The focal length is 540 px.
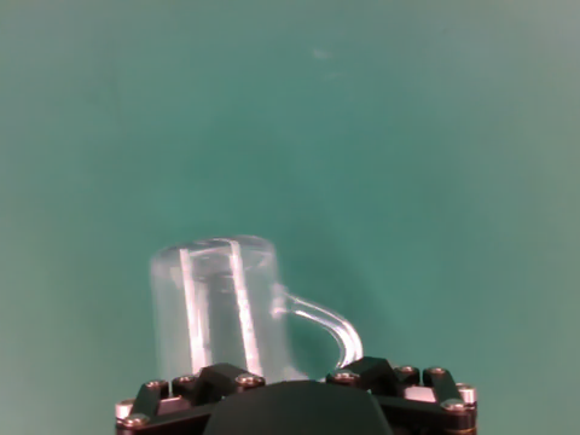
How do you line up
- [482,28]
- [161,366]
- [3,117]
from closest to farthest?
[161,366] < [3,117] < [482,28]

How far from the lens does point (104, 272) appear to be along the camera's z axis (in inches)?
14.37

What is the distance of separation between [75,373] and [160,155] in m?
0.154

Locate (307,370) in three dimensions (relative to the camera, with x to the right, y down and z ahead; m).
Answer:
(0.011, 0.099, 0.354)

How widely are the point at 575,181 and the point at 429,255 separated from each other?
123 millimetres

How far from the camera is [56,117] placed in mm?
384

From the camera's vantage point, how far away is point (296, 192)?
15.06 inches

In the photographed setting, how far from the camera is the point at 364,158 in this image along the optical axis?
1.280ft

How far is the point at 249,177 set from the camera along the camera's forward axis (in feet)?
1.257

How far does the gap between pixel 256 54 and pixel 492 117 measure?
0.179m

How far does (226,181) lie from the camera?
38.2 cm

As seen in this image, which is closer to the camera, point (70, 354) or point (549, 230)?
point (70, 354)

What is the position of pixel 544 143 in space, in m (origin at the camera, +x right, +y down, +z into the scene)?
(0.187, -0.054, 0.399)

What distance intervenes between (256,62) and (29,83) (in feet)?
0.523

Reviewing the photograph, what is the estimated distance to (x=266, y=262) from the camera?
14.56 inches

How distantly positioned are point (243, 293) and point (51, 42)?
8.92 inches

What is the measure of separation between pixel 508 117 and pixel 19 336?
1.212 ft

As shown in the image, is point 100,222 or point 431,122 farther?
point 431,122

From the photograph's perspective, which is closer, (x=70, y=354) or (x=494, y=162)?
(x=70, y=354)

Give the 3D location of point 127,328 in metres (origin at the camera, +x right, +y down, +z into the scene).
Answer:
(-0.106, 0.072, 0.358)

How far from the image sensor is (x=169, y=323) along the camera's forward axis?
1.156ft

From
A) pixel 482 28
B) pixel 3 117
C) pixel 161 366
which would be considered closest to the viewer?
pixel 161 366

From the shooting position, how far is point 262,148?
1.273 ft
